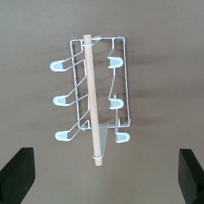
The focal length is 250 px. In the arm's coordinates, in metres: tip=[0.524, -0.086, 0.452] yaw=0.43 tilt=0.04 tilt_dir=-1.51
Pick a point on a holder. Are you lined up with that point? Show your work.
Holder: at (95, 100)
Going straight down, the gripper lands at: (120, 72)
Error right in the picture ~ -0.044 m
Error up in the picture ~ -0.026 m
Picture right, in the arm's axes = (cos(yaw), sin(yaw)) = (cos(0.43), sin(0.43)) = (0.909, 0.417)
Picture up, in the arm's axes = (-sin(yaw), cos(yaw)) = (-0.417, 0.909)
Move = error right * picture right + error up * picture up = -0.044 * (0.909, 0.417) + (-0.026) * (-0.417, 0.909) = (-0.029, -0.042) m
Goal = tip + move = (0.524, -0.086) + (-0.029, -0.042) = (0.495, -0.128) m
Distance to move = sqrt((-0.029)**2 + (-0.042)**2) = 0.051 m
Lined up (within 0.02 m)? 0.051 >= 0.02, so no
